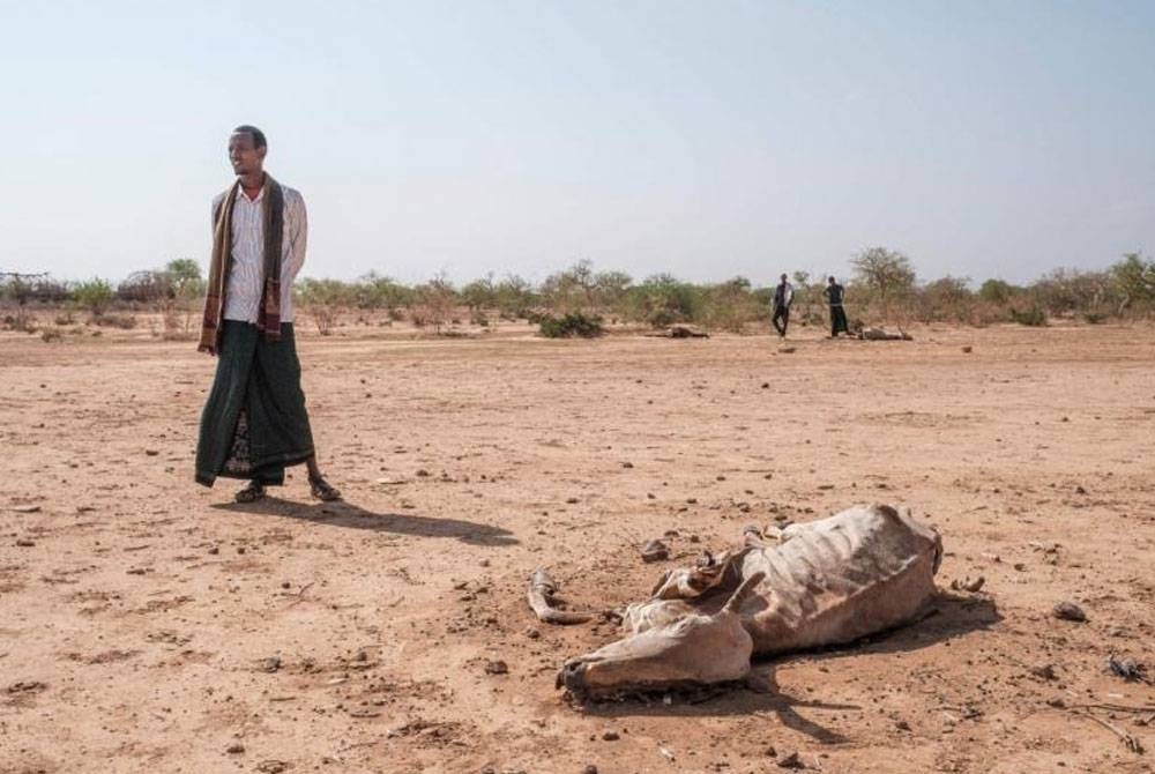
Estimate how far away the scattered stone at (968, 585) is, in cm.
473.8
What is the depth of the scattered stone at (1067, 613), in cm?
437.9
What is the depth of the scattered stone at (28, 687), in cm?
377.3
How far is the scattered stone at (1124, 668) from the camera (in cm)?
383.2
